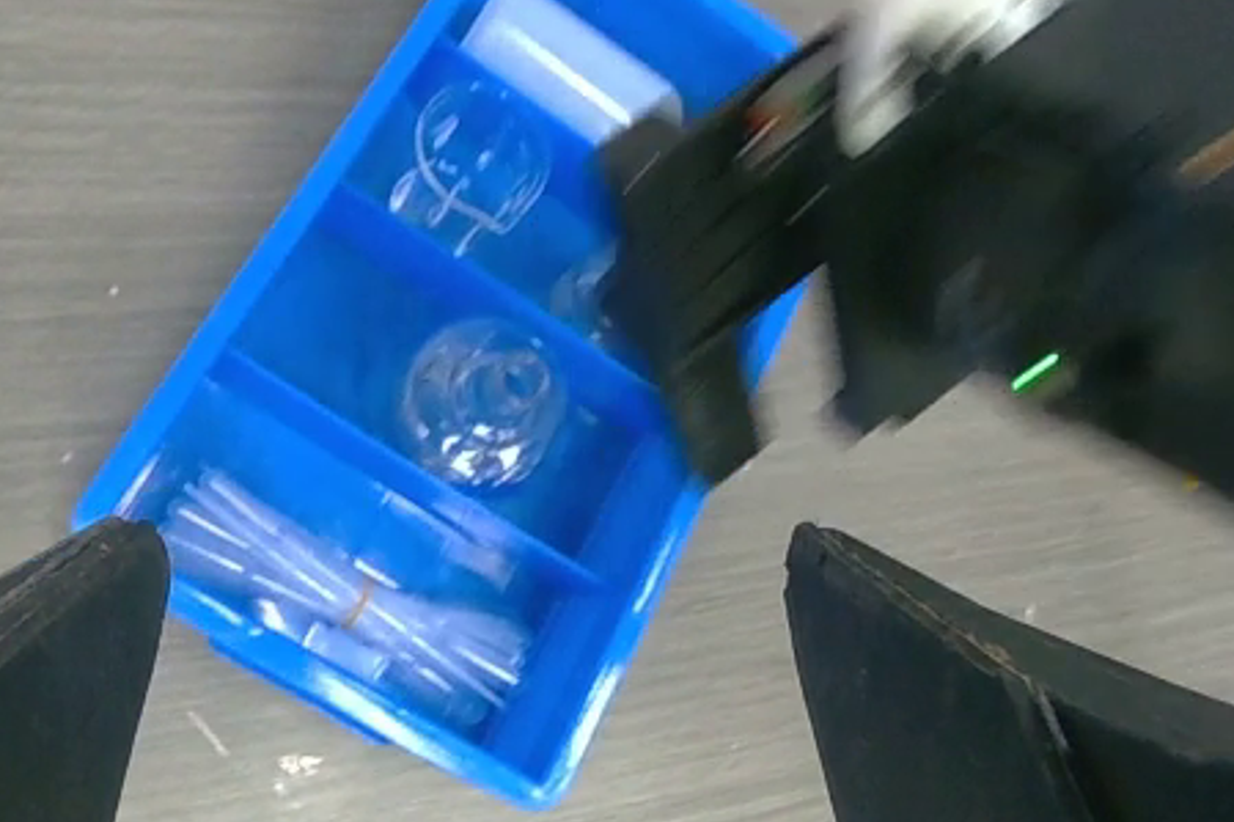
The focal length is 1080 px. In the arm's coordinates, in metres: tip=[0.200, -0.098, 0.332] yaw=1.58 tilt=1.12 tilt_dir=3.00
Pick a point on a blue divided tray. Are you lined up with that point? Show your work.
Blue divided tray: pixel (278, 397)
Spot straight below the gripper: (249, 613)
Error right in the picture ≈ 0.006 m
Error up in the picture ≈ 0.082 m
Picture right, in the arm's axes = (cos(yaw), sin(yaw)) = (cos(1.58), sin(1.58)) = (-0.009, 1.000)
Picture up, in the arm's axes = (-sin(yaw), cos(yaw)) = (-1.000, -0.009)
Move = error right * picture right + error up * picture up = 0.006 * (-0.009, 1.000) + 0.082 * (-1.000, -0.009) = (-0.082, 0.005) m
Target = tip + move = (0.200, -0.098) + (-0.082, 0.005) = (0.118, -0.093) m
Length of the move = sqrt((-0.082)^2 + 0.005^2) = 0.082 m
Lined up (within 0.02 m)? 0.082 >= 0.02, so no
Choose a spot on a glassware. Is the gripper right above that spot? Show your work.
Glassware: pixel (485, 391)
Spot straight below the gripper: (249, 613)
Error right in the picture ≈ 0.082 m
Error up in the picture ≈ 0.083 m
Picture right, in the arm's axes = (cos(yaw), sin(yaw)) = (cos(1.58), sin(1.58)) = (-0.009, 1.000)
Picture up, in the arm's axes = (-sin(yaw), cos(yaw)) = (-1.000, -0.009)
Move = error right * picture right + error up * picture up = 0.082 * (-0.009, 1.000) + 0.083 * (-1.000, -0.009) = (-0.084, 0.081) m
Target = tip + move = (0.200, -0.098) + (-0.084, 0.081) = (0.116, -0.017) m
Length of the move = sqrt((-0.084)^2 + 0.081^2) = 0.117 m
Lined up (within 0.02 m)? 0.117 >= 0.02, so no
